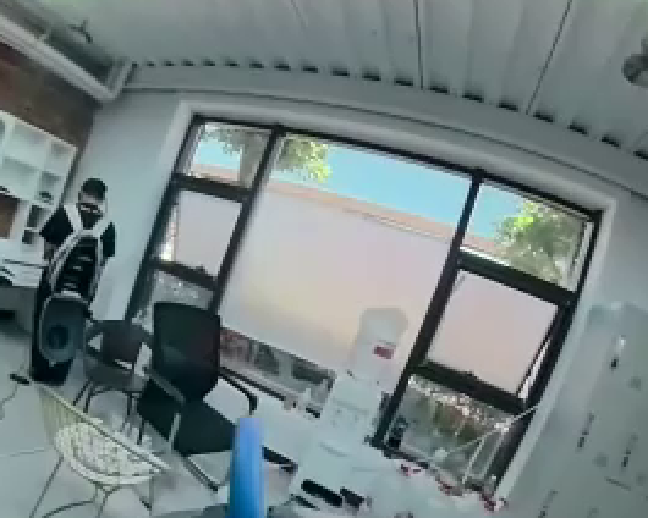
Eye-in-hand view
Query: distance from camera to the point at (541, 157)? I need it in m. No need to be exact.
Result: 2.7 m
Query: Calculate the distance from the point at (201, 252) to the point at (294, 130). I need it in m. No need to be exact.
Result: 1.5 m
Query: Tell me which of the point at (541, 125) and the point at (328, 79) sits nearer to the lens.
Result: the point at (541, 125)
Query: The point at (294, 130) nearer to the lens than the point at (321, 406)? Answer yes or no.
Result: no
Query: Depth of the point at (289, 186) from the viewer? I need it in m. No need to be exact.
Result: 3.5 m
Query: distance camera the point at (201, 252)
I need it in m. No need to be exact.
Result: 3.5 m
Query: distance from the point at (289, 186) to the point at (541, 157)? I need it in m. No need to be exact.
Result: 2.1 m
